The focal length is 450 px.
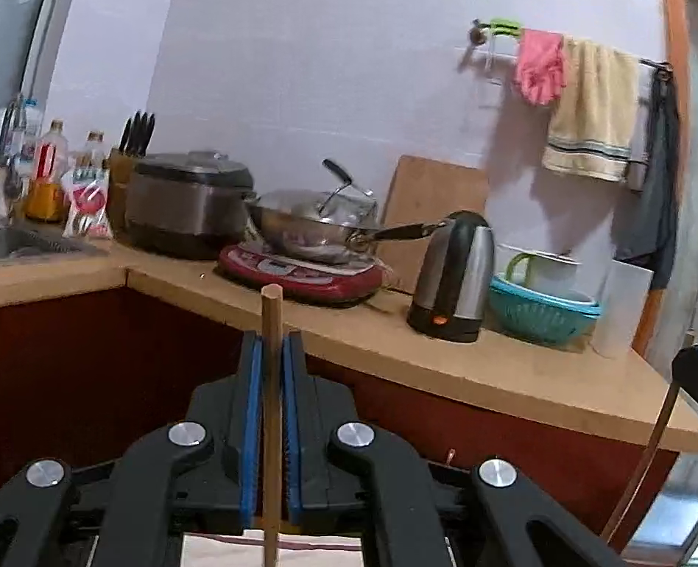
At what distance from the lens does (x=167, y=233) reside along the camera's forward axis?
94.4 cm

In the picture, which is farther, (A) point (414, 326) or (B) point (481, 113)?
(B) point (481, 113)

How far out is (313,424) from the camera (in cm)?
8.5

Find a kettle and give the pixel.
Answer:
(454, 275)

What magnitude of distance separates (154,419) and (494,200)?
0.98 meters

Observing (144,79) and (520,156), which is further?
(144,79)

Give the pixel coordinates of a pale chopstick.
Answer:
(272, 466)

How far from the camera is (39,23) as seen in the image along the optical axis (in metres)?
1.00

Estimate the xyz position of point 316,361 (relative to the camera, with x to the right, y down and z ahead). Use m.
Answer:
(-0.051, 0.125, 0.725)

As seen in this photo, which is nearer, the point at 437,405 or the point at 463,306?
the point at 437,405

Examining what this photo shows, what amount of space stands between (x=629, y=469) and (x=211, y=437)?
77.3 cm

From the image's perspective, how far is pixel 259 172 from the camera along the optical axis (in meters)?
1.34

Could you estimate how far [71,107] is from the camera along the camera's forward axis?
3.720 ft

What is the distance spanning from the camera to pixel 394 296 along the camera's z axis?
1110 millimetres

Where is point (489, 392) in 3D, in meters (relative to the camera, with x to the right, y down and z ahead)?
(0.212, 0.164, 0.644)

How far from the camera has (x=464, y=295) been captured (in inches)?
31.77

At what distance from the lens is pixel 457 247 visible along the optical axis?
2.569 ft

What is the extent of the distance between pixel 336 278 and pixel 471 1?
89.7 centimetres

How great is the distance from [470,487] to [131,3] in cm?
168.0
